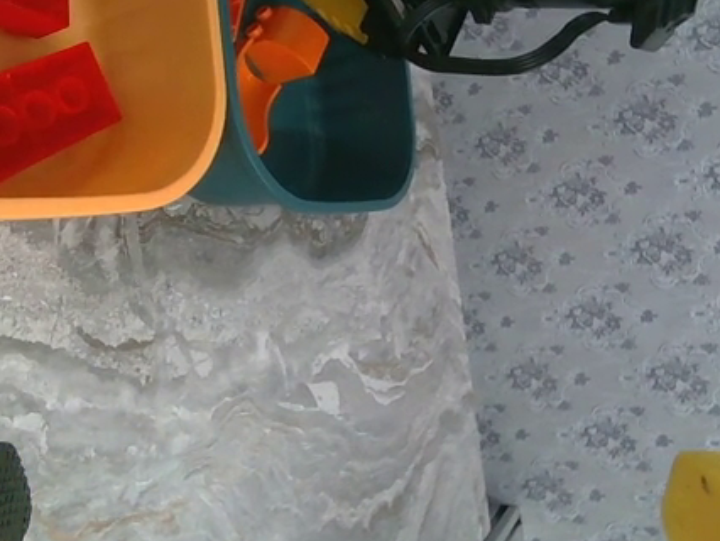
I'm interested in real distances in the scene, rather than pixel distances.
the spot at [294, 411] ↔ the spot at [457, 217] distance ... 34.9 cm.
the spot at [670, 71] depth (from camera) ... 56.0 cm.
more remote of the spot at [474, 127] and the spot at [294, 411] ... The spot at [474, 127].
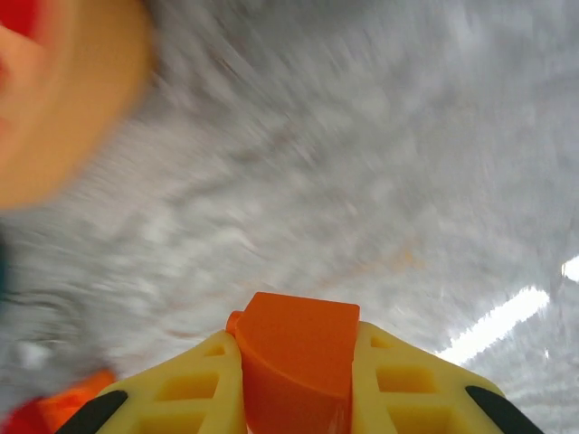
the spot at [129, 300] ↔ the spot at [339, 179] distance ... 13.8 cm.
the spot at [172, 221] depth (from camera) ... 18.9 cm.
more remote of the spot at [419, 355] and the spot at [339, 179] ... The spot at [339, 179].
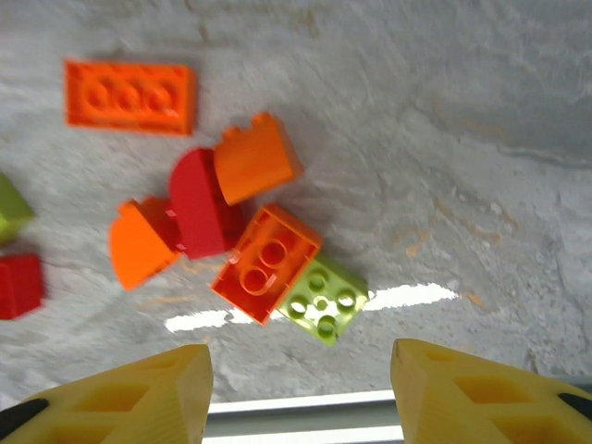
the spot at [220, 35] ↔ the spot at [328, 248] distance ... 11.6 cm.
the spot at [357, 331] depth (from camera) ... 18.6 cm.
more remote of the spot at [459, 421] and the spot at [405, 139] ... The spot at [405, 139].
